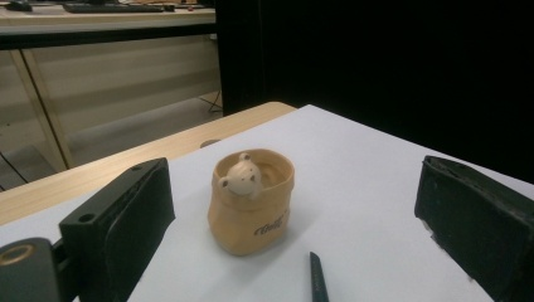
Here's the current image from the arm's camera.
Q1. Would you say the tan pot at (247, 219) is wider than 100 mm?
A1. no

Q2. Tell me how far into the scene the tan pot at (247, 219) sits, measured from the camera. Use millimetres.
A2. 235 mm

